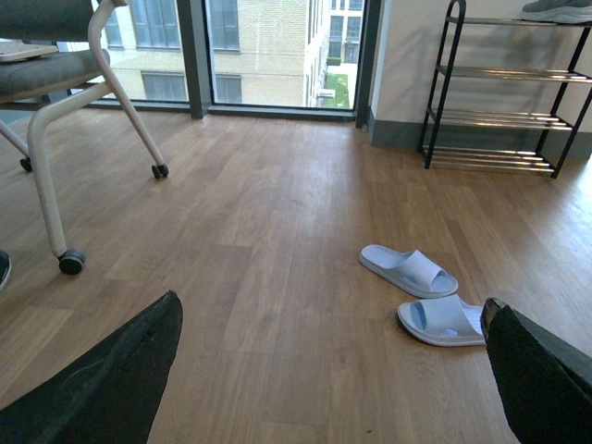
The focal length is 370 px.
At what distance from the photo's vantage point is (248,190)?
1206 millimetres

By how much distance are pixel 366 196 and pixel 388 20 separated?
26.50 inches

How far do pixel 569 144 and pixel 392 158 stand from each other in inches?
25.36

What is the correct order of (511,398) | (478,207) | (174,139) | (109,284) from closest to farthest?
(511,398)
(109,284)
(478,207)
(174,139)

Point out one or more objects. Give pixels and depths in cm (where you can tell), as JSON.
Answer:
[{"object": "slides", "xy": [407, 271], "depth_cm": 81.9}, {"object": "grey shoe", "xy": [555, 8]}, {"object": "rack", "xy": [499, 119]}]

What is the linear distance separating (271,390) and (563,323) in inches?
23.56

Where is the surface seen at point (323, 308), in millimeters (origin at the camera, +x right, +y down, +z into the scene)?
(58, 168, 765)

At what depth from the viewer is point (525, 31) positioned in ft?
4.16

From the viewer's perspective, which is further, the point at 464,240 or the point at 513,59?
the point at 513,59

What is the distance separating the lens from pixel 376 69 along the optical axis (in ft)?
5.10

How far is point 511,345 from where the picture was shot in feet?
0.28

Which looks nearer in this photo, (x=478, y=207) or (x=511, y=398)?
(x=511, y=398)

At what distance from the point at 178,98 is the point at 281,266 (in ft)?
5.01

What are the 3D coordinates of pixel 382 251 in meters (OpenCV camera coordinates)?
(0.213, 0.058, 0.902)

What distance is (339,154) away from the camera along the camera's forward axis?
1470mm

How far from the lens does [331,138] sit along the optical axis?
5.359 feet

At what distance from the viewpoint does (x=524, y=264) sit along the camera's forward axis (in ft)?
2.95

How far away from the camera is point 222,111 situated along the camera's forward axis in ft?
6.30
